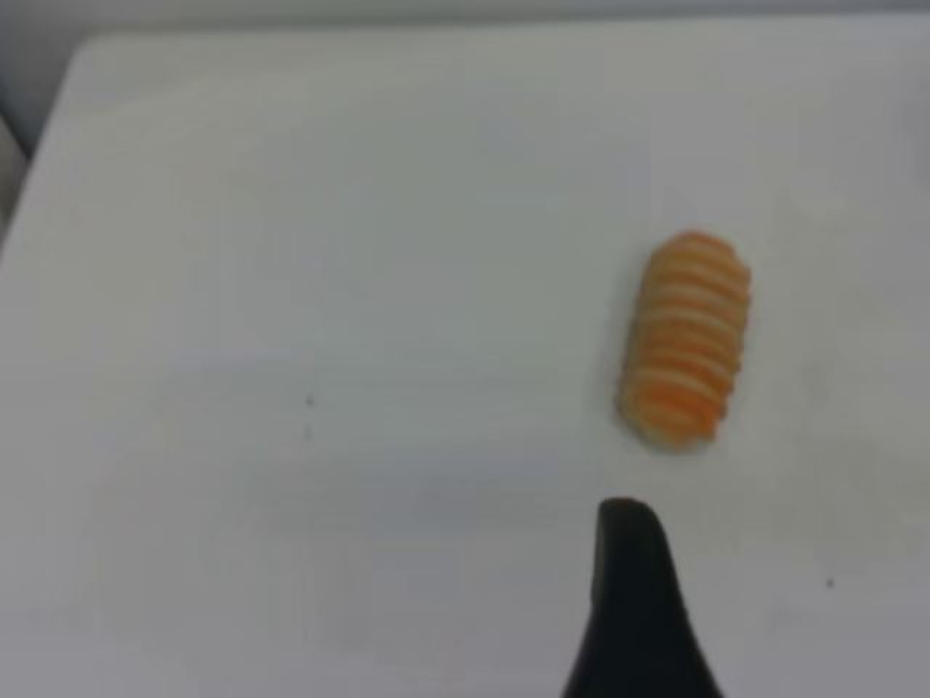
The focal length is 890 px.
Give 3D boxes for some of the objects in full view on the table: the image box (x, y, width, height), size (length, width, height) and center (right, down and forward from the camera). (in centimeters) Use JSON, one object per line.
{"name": "orange striped bread roll", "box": [616, 231, 134, 218], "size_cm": [13.8, 6.1, 4.2], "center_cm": [12.7, -0.4, 51.6]}

